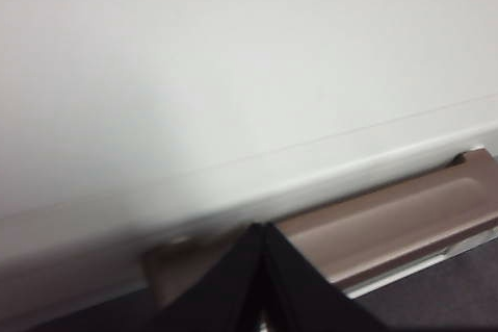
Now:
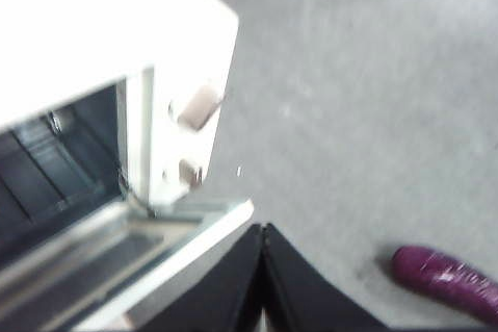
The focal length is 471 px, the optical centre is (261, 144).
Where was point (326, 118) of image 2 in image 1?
out of view
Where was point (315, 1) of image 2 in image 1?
out of view
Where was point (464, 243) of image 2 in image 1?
out of view
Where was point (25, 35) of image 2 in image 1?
[486, 27]
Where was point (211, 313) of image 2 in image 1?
on the gripper
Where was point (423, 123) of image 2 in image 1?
out of view
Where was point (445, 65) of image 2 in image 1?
out of view
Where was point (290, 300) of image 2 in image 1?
on the gripper
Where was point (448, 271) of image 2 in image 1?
out of view
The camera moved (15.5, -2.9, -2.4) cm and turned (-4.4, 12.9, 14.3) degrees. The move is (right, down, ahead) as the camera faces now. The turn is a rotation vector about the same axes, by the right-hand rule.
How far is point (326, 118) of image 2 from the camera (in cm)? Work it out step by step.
In image 1: out of view, so can't triangulate
Depth ≈ 54.8 cm
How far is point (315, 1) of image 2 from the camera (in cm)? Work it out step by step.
In image 1: out of view, so can't triangulate
Depth ≈ 68.9 cm
